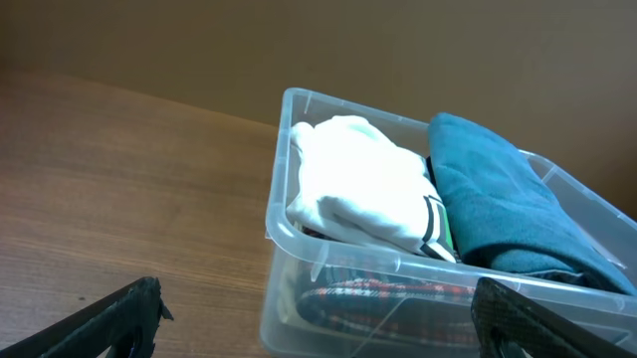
Question: Tell me how far into the scene the point at (99,185) sits, measured from the camera.
Answer: 34.9 centimetres

Question: Which of the two, the point at (368,33) or the point at (69,131), is further from the camera?
Answer: the point at (368,33)

Question: depth check: the point at (257,149) vs the point at (251,324), which is farther
Answer: the point at (257,149)

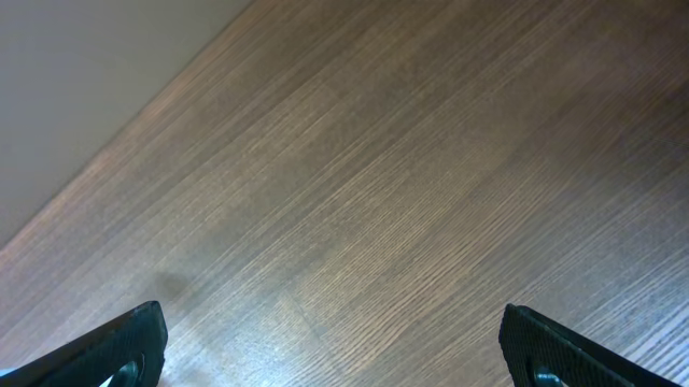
Question: Tell me how far into the scene the point at (136,197) sits, measured from the camera.
Answer: 40.0 centimetres

Question: Which of the two, the point at (209,370) or the point at (67,306), is further from the camera?
Answer: the point at (67,306)

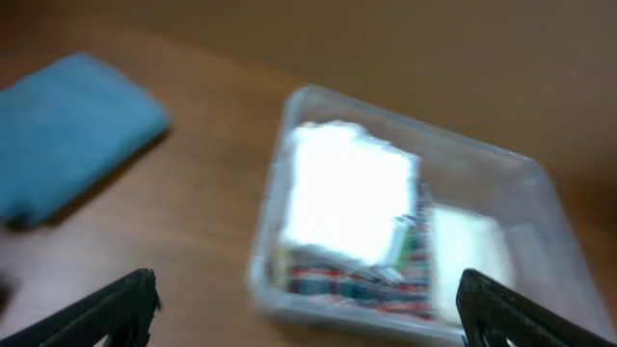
Question: Tell me how far into the scene the point at (47,92) sits, measured from the camera.
Answer: 41.0 centimetres

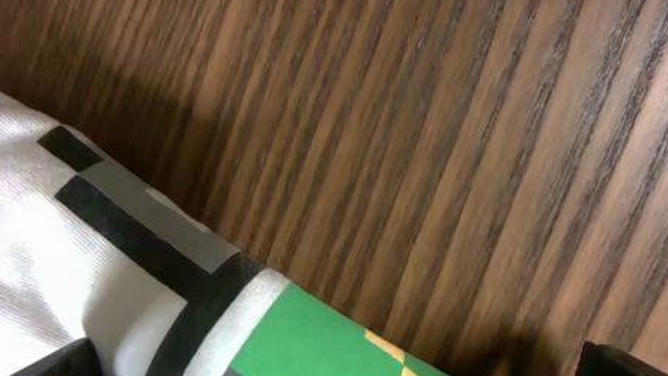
Question: Tell me how far into the scene the point at (378,54) sits, measured from the camera.
Answer: 10.8 centimetres

